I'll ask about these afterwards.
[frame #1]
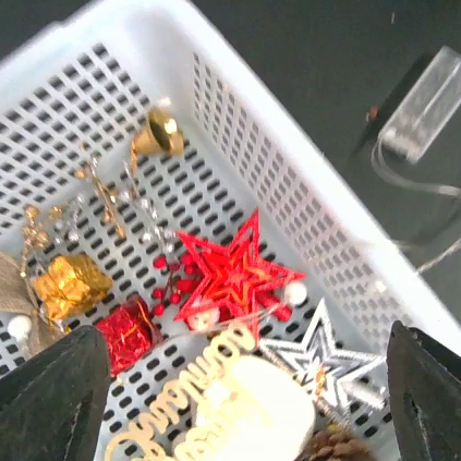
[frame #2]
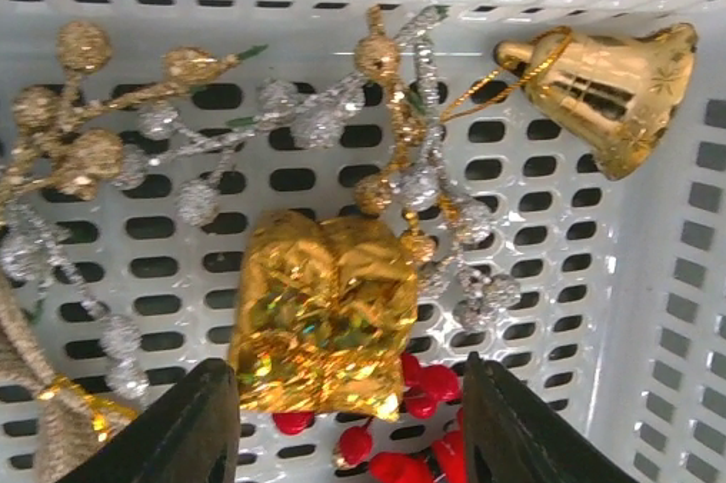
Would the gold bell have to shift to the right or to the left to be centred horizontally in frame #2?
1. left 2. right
1.
